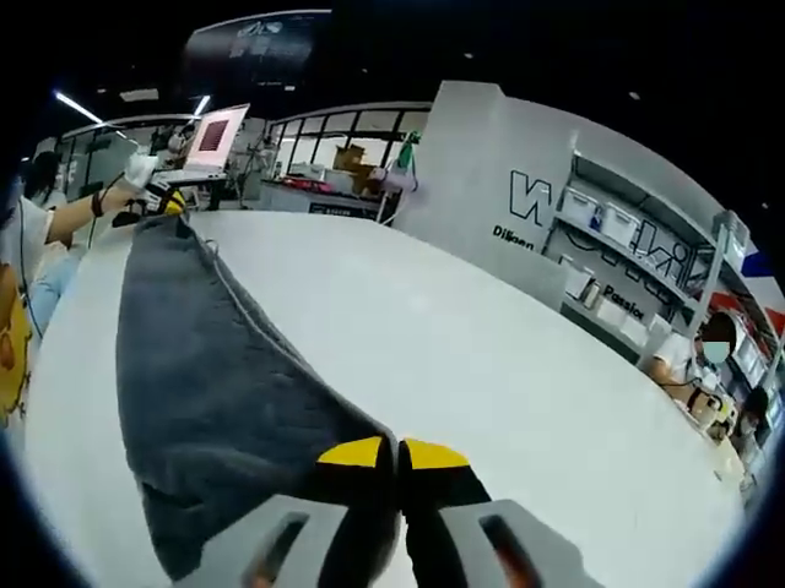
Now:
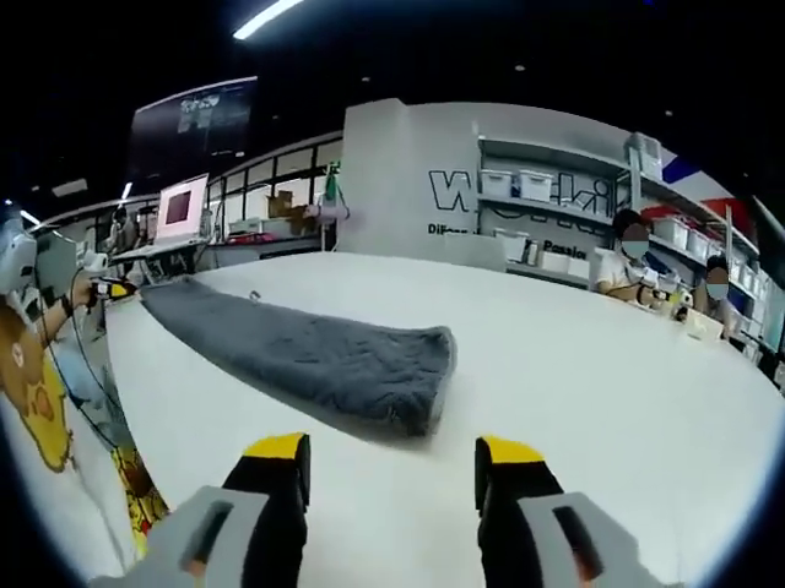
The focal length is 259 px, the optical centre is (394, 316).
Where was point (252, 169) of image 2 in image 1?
[332, 117]
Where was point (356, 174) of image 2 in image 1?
[435, 149]
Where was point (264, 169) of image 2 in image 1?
[345, 120]
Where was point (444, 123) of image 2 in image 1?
[541, 126]
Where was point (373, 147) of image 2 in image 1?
[460, 128]
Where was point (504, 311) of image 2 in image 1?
[551, 404]
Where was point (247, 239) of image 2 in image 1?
[303, 184]
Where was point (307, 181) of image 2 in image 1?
[384, 143]
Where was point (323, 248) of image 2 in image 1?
[379, 214]
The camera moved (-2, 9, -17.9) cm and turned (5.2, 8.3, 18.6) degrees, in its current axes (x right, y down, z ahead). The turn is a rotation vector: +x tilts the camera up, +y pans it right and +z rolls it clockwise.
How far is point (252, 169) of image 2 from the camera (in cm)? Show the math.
In image 1: (332, 117)
Lens distortion: too large to triangulate
Depth ≈ 415.8 cm
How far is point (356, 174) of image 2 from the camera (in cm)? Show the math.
In image 1: (435, 149)
Lens distortion: too large to triangulate
Depth ≈ 275.5 cm
